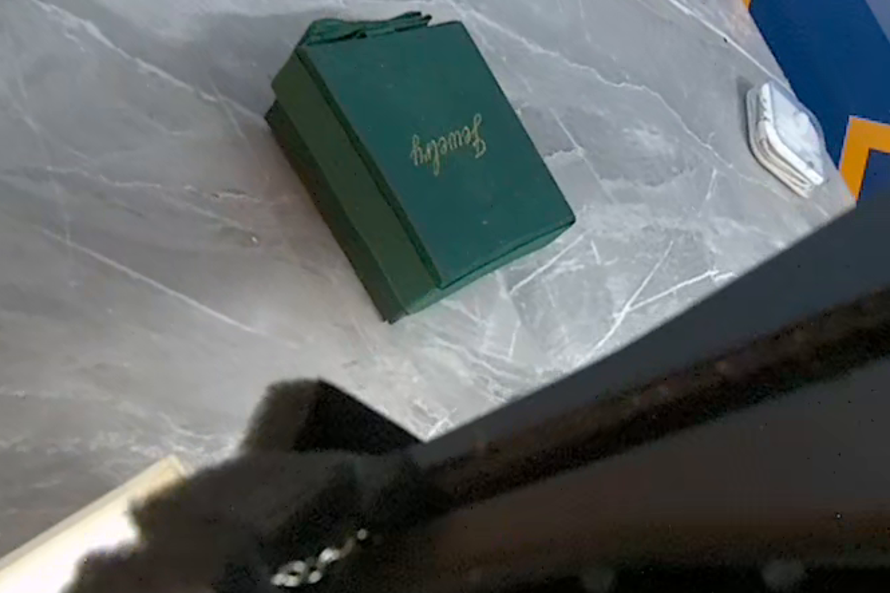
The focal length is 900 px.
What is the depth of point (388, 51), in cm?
31.0
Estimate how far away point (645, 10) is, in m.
0.533
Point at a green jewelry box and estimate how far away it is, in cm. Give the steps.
Position in the image: (408, 145)
Edge pixels: (335, 21), (482, 274)
Apparent span = √((482 − 335)² + (274 − 21)²) = 293 px
Physical span ≈ 9.5 cm
Distance from the camera = focal length × physical span / apparent span = 900 × 9.5 / 293 = 29.2 cm
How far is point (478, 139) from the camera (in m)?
0.327
